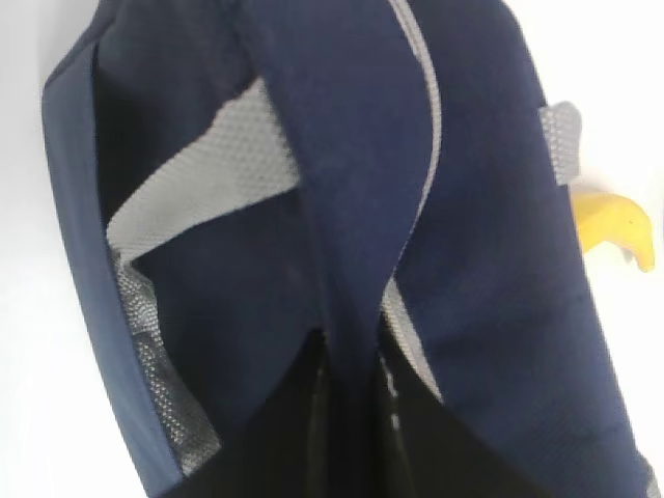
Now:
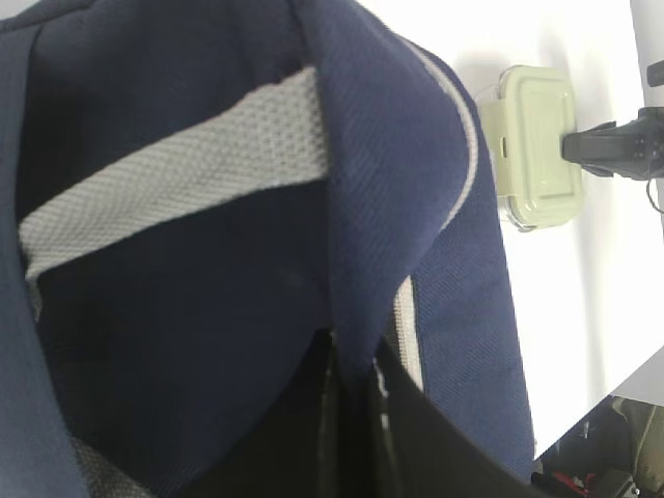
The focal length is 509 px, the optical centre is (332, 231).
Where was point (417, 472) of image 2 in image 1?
on the gripper
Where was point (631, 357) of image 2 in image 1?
out of view
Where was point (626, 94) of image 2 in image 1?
out of view
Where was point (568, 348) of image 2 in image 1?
out of view
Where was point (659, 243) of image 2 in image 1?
out of view
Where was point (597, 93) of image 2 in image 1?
out of view
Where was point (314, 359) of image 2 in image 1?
on the gripper
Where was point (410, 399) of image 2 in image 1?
on the gripper
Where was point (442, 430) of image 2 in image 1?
on the gripper
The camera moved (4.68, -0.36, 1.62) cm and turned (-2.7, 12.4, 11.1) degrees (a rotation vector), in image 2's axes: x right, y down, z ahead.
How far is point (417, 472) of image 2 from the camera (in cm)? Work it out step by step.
In image 1: it moves with the camera, so can't triangulate
Depth ≈ 6.5 cm
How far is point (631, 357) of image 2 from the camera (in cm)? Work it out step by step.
In image 1: out of view, so can't triangulate
Depth ≈ 62.2 cm
